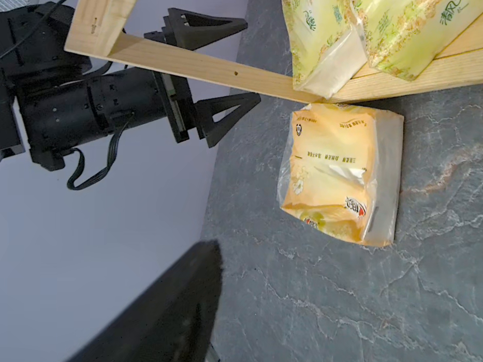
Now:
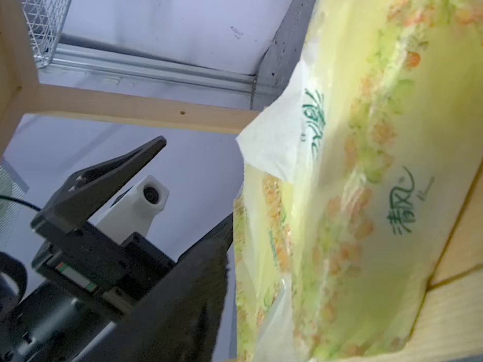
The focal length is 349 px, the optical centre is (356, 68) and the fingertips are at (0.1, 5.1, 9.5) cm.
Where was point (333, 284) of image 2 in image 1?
[405, 34]
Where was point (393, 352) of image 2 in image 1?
[407, 81]
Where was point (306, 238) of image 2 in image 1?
[392, 11]
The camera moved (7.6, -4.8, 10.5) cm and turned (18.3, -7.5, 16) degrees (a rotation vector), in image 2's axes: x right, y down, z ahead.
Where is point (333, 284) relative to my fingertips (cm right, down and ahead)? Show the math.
Match in image 1: (405, 34)
Lens distortion: small, but non-square pixels can throw off triangulation
Depth ≈ 12.4 cm
Right of the camera ≈ -0.8 cm
Down from the camera ≈ 7.2 cm
From the fingertips = (right, down, depth) - fingertips = (-0.8, 7.2, 12.4) - (0.1, 5.1, 9.5) = (-0.9, 2.1, 2.9) cm
If I closed now, would that point be between the fingertips? no
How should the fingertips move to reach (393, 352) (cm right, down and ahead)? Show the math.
Match in image 1: (407, 81)
Lens distortion: small, but non-square pixels can throw off triangulation
Depth ≈ 16.3 cm
Right of the camera ≈ 1.7 cm
Down from the camera ≈ 12.4 cm
From the fingertips = (right, down, depth) - fingertips = (1.7, 12.4, 16.3) - (0.1, 5.1, 9.5) = (1.6, 7.3, 6.8) cm
If I closed now, would that point be between the fingertips? no
